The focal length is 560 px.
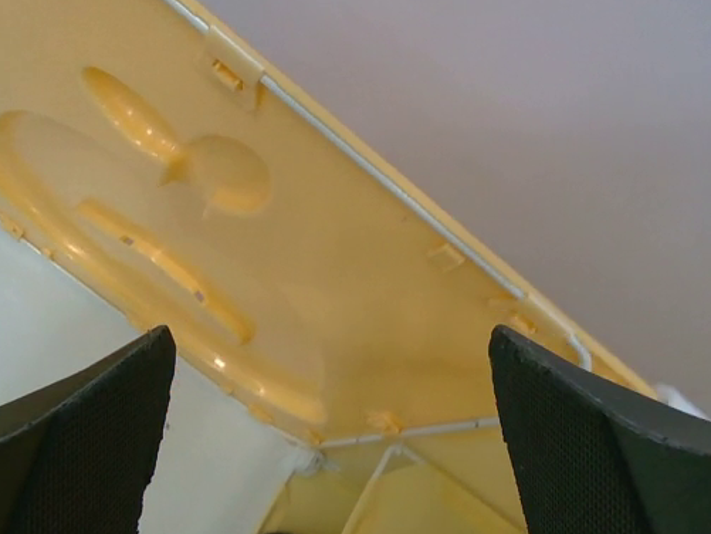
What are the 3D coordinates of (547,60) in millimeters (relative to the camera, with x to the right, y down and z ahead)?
(109, -117, 317)

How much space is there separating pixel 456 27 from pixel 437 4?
0.68 inches

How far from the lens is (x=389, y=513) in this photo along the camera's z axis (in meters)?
0.330

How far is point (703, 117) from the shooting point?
0.293m

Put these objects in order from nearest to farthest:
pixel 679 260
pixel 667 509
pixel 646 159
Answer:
pixel 667 509 < pixel 646 159 < pixel 679 260

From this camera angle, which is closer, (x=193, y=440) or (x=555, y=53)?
(x=555, y=53)

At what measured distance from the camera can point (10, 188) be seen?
319 mm

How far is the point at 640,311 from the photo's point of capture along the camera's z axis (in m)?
0.402

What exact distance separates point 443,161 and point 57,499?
360 millimetres

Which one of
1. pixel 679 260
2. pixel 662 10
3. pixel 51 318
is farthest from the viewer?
pixel 51 318

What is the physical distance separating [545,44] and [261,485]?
0.389 metres

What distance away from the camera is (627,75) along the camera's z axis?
299 millimetres

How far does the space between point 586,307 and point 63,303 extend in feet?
1.362

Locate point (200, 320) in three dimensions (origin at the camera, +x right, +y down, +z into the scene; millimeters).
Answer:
(-92, 32, 326)

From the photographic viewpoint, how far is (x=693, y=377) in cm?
41.5

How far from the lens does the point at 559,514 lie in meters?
0.104

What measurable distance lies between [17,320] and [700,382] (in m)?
0.524

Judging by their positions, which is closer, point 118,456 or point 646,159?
point 118,456

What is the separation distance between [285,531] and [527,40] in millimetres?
404

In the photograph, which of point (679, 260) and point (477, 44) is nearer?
point (477, 44)

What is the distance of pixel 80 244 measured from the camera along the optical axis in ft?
1.115

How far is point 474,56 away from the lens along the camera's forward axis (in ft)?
1.114

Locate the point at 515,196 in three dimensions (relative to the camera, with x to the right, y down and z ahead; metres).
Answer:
(0.113, -0.050, 0.394)
